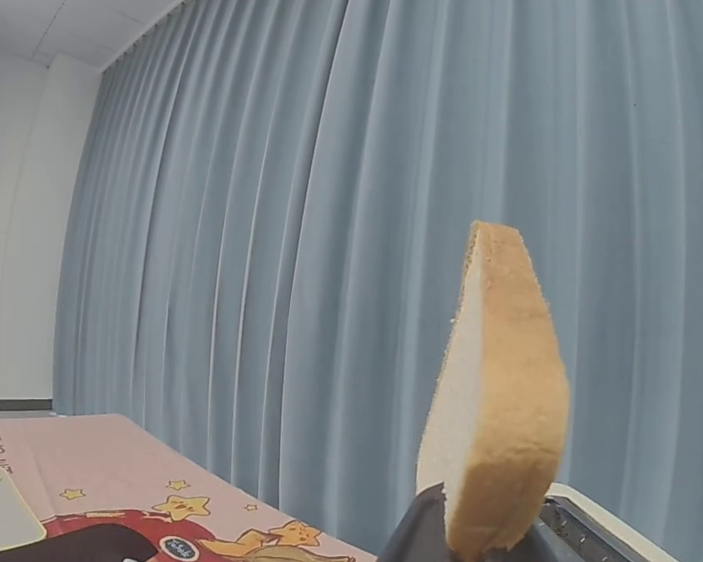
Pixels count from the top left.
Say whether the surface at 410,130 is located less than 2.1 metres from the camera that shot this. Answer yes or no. Yes.
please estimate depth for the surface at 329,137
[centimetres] 128.5 centimetres.
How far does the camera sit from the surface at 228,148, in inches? Depth: 68.0 inches.
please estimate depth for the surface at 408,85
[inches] It's roughly 45.9 inches from the lens.
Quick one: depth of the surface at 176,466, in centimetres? About 72.1 centimetres.
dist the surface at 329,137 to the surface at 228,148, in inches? It comes to 24.6 inches.
